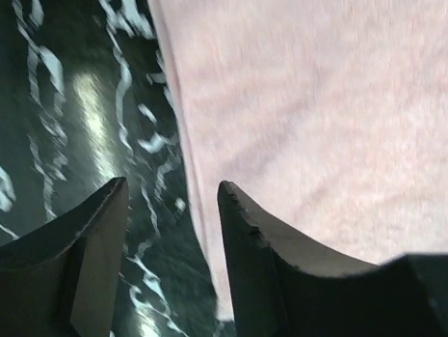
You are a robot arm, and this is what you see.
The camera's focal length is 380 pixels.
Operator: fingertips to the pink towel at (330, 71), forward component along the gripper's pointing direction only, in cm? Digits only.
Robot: 9.8
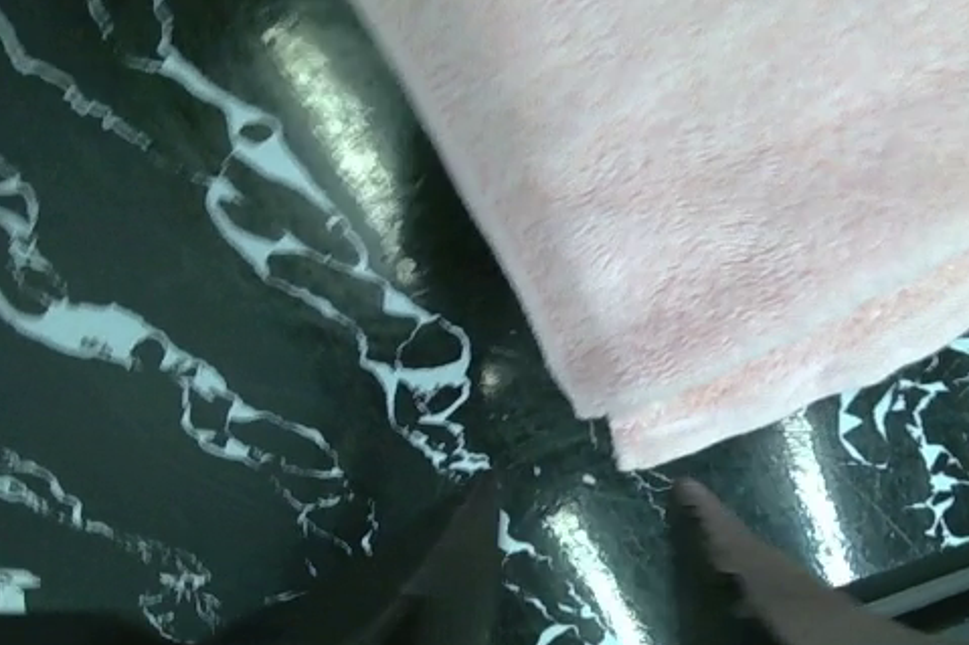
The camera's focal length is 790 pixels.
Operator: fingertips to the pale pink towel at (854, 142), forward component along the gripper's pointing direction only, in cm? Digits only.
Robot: 6.2
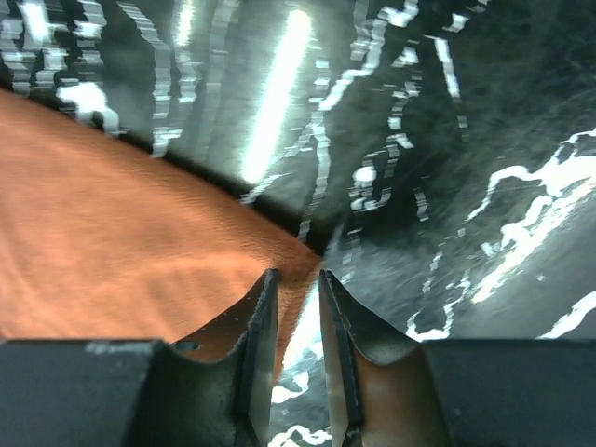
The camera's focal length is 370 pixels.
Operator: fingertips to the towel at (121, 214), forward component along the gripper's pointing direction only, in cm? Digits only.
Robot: 4.6
